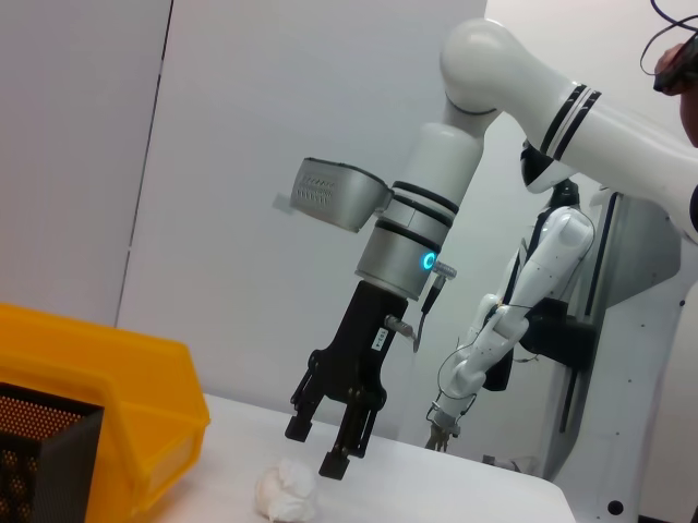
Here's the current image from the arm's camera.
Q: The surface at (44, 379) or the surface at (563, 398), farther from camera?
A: surface at (563, 398)
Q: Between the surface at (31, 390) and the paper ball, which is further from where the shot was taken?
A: paper ball
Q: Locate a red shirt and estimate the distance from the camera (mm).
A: not in this picture
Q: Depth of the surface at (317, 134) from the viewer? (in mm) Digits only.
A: 819
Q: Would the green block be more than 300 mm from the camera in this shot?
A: not visible
